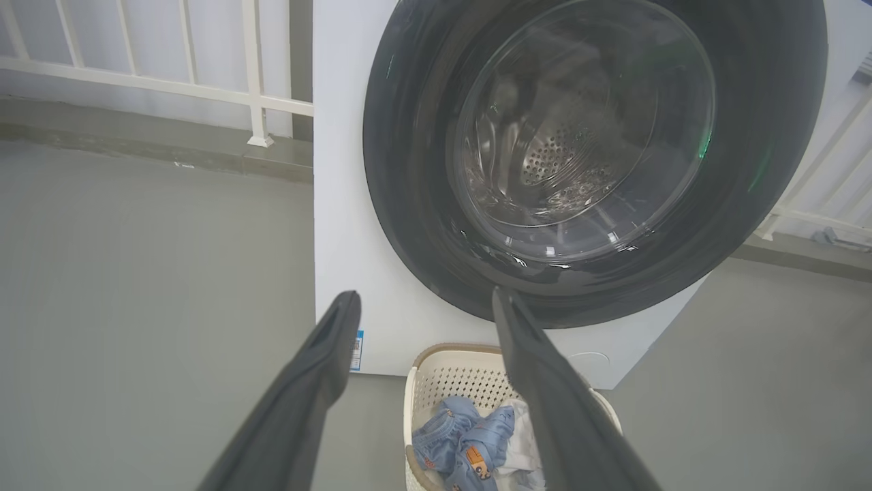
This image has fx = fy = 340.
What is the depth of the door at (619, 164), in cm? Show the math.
Physical size ≈ 46.8 cm
Edges: (364, 164), (796, 164)
Size in the image = 796 − 364 = 432 px
Depth = focal length × physical size / size in the image = 340 × 46.8 / 432 = 36.8 cm
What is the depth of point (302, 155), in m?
1.131
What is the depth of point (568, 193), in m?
0.477
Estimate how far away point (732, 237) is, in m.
0.409
